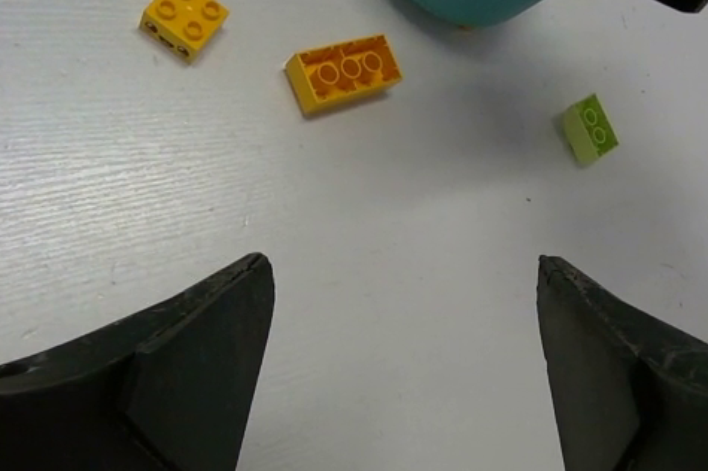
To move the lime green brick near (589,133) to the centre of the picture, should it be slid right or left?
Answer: Left.
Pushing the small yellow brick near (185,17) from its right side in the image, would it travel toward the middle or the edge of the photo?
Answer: The edge.
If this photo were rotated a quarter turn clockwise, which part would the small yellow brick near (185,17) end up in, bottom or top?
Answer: Top.
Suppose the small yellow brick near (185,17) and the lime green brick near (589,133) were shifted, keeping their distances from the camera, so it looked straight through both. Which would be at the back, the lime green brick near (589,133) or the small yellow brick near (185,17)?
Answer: The lime green brick.
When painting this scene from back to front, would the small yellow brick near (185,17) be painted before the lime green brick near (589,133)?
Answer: No.
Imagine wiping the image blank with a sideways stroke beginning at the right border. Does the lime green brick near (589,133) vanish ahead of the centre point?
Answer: Yes.
